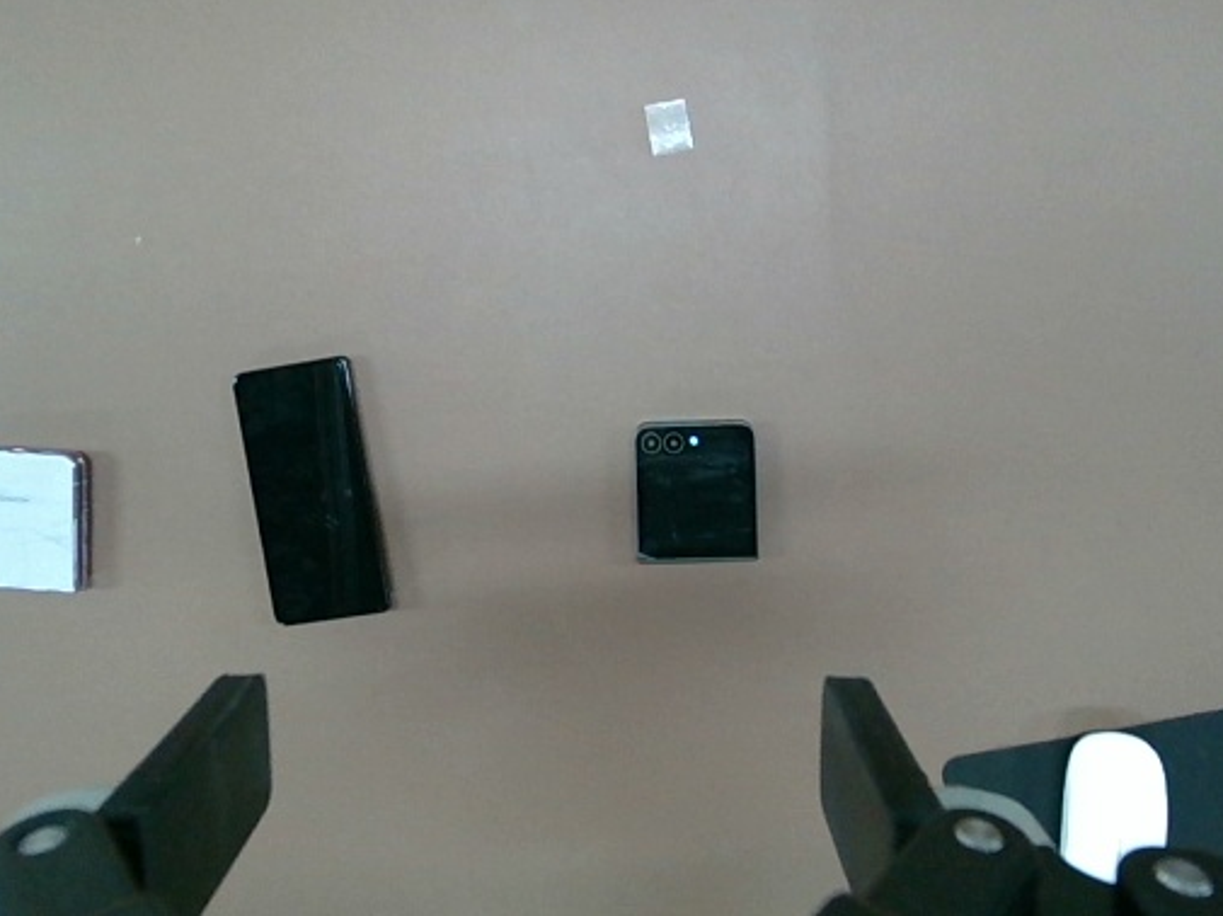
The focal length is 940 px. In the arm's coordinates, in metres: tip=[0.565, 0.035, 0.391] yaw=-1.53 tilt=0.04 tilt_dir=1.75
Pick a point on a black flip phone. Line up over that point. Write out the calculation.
Black flip phone: pixel (316, 502)
Spot straight below the gripper: (616, 386)
Error right in the picture ~ -0.182 m
Error up in the picture ~ -0.068 m
Picture right, in the arm's axes = (cos(yaw), sin(yaw)) = (cos(-1.53), sin(-1.53)) = (0.041, -0.999)
Picture up, in the arm's axes = (-sin(yaw), cos(yaw)) = (0.999, 0.041)
Move = error right * picture right + error up * picture up = -0.182 * (0.041, -0.999) + (-0.068) * (0.999, 0.041) = (-0.075, 0.179) m
New position = tip + move = (0.565, 0.035) + (-0.075, 0.179) = (0.490, 0.214) m
Distance to move = sqrt((-0.075)**2 + 0.179**2) = 0.194 m
Lined up before moving (within 0.02 m)? 0.194 >= 0.02, so no
